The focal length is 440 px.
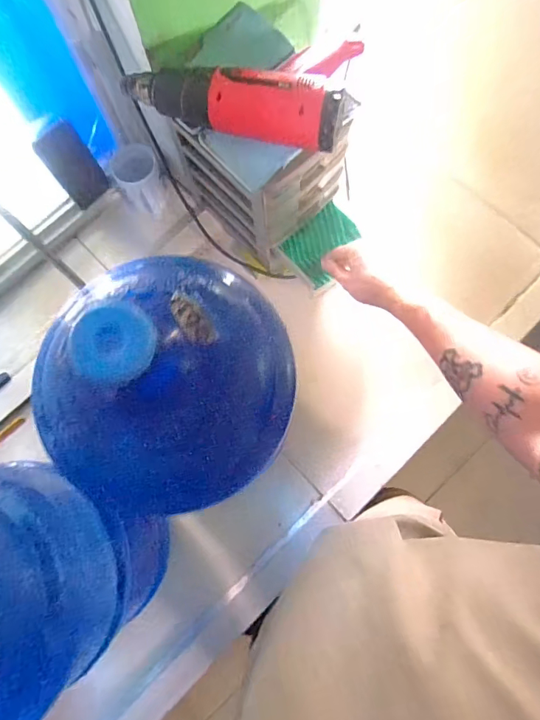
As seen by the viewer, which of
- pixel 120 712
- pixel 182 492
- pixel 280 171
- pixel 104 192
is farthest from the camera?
pixel 104 192

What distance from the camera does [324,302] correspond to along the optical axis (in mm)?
807

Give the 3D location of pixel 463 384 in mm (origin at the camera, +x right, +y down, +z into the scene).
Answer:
(191, 24, 438)

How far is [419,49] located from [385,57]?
83 millimetres

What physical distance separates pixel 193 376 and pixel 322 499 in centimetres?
41.4

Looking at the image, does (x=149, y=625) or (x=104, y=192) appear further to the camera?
(x=104, y=192)

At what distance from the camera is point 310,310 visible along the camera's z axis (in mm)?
823

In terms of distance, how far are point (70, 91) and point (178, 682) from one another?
94.5 cm

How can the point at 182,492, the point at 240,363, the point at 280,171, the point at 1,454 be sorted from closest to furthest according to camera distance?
1. the point at 240,363
2. the point at 182,492
3. the point at 280,171
4. the point at 1,454

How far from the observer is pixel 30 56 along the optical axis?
62.8 centimetres

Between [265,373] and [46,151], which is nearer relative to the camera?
[265,373]

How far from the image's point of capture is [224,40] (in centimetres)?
59.8

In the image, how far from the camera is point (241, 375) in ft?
1.34

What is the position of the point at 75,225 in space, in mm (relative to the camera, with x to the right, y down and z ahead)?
(-379, -262, 864)

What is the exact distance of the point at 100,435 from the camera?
16.35 inches

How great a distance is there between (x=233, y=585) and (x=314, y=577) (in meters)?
0.31

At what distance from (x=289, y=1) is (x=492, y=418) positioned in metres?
0.65

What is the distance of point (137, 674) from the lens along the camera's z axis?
0.69 m

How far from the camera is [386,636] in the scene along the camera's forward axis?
0.877 feet

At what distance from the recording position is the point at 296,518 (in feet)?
2.39

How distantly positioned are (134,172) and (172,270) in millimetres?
515

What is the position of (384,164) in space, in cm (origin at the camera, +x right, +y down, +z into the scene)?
(22.7, -38.8, 87.8)

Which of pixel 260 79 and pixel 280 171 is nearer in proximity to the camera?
pixel 260 79
